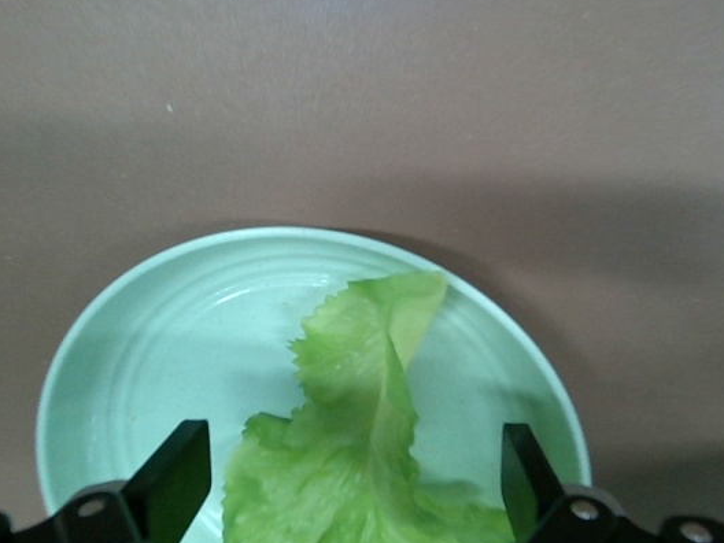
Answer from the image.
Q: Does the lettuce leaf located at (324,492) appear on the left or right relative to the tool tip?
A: Left
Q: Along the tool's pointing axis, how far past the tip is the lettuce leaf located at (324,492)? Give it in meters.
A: Approx. 0.021 m
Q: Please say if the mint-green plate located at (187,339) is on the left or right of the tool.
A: Left
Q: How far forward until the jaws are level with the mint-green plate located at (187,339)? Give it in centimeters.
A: Approx. 3.7 cm
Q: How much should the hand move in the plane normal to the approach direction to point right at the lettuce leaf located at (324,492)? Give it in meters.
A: Left 0.014 m, then down 0.031 m
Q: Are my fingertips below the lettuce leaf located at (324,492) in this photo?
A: No
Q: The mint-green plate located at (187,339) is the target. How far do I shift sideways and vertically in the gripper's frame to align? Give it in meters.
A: Left 0.067 m, then up 0.020 m
